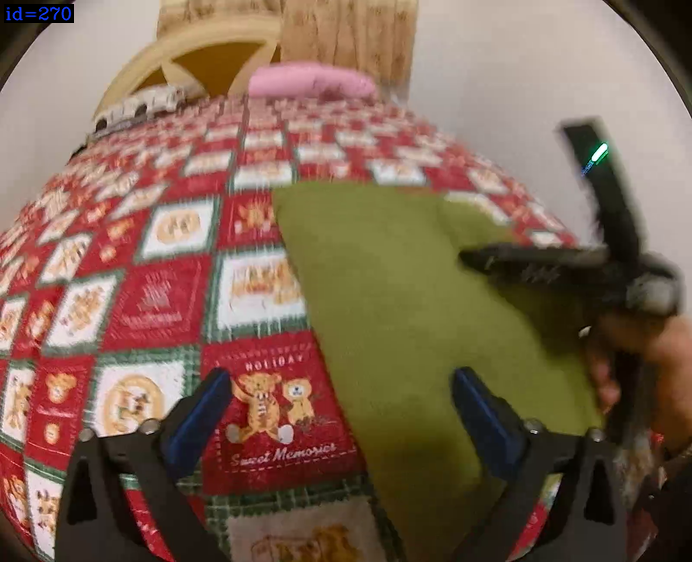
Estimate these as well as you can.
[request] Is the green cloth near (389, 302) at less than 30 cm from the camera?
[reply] yes
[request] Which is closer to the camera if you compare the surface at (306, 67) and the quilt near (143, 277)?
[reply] quilt near (143, 277)
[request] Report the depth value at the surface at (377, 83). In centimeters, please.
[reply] 120.8
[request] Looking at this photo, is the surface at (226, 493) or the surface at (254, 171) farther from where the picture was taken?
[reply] surface at (254, 171)
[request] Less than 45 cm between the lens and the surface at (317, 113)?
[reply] no
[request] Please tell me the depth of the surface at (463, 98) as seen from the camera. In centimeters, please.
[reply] 132.2
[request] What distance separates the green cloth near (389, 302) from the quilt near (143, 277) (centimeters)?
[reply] 20.5
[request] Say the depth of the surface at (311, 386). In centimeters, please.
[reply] 14.2
